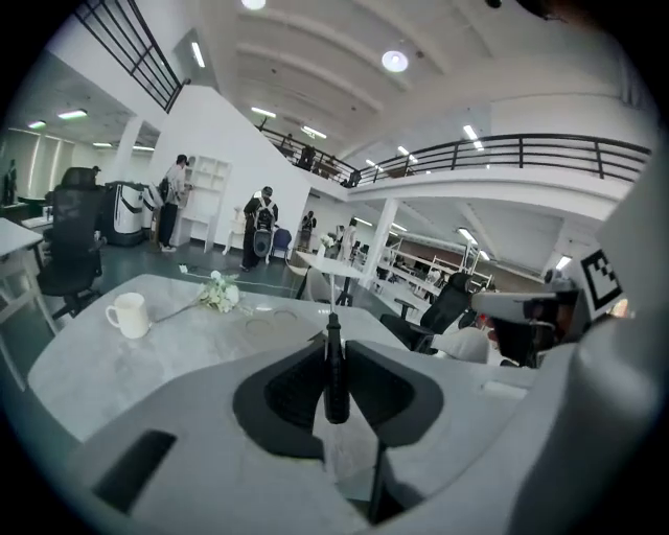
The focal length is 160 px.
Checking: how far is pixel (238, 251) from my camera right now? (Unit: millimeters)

about 3505 mm

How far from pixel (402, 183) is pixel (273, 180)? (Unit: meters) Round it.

about 2.99 m

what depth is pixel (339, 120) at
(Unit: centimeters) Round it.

about 574 cm

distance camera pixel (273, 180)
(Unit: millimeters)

about 3264 mm

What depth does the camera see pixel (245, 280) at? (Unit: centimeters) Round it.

about 234 cm

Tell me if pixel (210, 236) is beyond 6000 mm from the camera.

no

